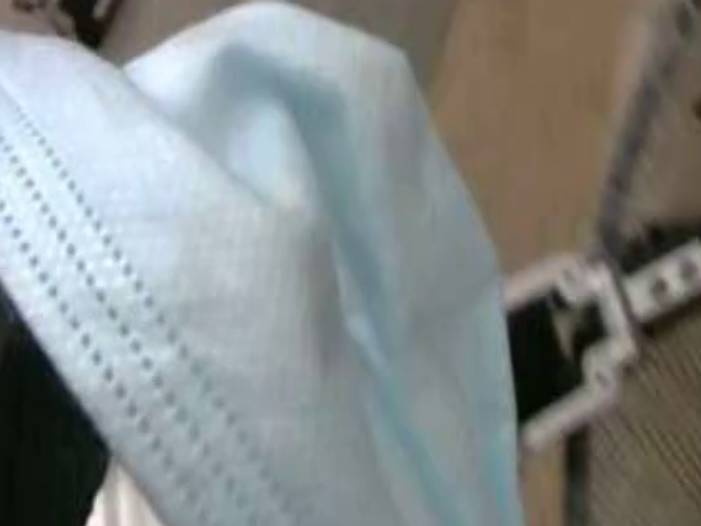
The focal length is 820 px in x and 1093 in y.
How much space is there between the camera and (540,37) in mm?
973

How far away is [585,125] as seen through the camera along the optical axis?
864 mm

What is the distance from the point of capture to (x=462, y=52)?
110.4cm

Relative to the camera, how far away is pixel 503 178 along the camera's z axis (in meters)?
0.94
